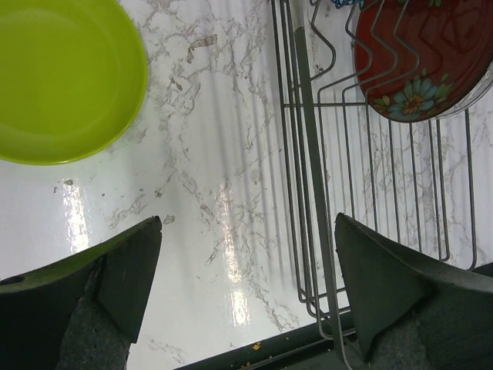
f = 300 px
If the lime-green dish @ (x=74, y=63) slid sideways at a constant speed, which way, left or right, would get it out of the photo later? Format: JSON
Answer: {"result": "right"}
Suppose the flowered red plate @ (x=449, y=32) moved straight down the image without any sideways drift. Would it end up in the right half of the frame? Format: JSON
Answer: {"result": "yes"}
